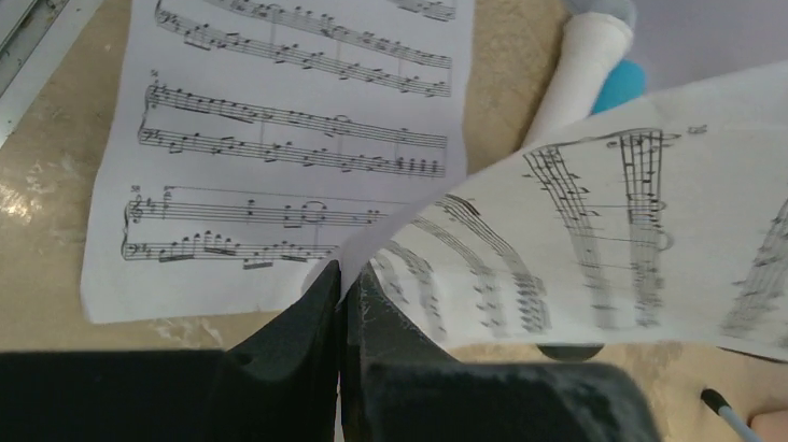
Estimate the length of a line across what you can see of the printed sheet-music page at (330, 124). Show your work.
Physical size ≈ 20.3 cm
Edge pixels: (113, 124), (460, 124)
Size in pixels = 460 - 113 = 347 px
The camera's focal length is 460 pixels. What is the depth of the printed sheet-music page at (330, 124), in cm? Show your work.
Depth = focal length · physical size / size in pixels = 460 · 20.3 / 347 = 26.9 cm
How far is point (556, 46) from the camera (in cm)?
36.4
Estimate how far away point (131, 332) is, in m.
0.21
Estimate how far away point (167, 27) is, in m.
0.21
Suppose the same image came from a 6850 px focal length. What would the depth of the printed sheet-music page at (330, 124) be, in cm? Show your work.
Depth = focal length · physical size / size in pixels = 6850 · 20.3 / 347 = 400.7 cm
